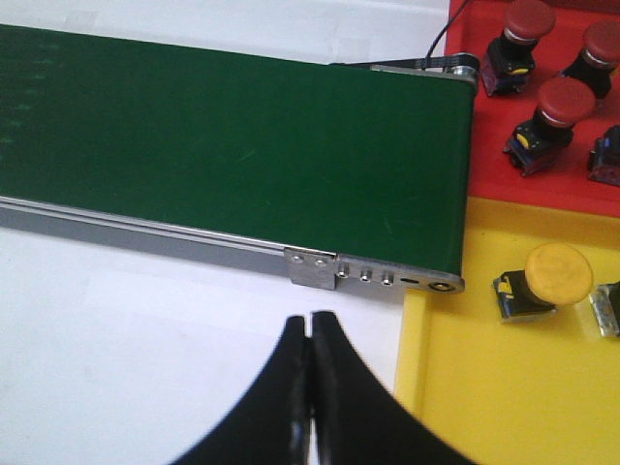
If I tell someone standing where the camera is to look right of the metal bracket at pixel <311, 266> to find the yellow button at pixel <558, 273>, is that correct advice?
yes
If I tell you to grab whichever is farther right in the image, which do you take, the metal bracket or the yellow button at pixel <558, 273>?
the yellow button
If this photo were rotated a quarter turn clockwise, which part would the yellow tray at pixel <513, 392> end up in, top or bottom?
bottom
